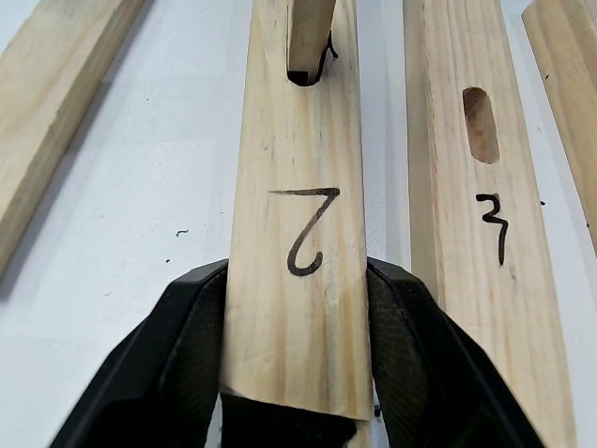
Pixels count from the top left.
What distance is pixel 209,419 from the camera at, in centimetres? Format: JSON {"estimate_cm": 7.4}
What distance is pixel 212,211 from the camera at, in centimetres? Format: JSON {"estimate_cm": 12.0}
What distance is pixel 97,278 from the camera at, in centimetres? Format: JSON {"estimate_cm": 10.6}
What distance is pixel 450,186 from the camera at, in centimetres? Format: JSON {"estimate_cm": 10.9}
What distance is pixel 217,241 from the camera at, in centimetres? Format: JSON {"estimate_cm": 11.5}
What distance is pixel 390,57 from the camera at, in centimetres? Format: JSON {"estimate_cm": 16.2}
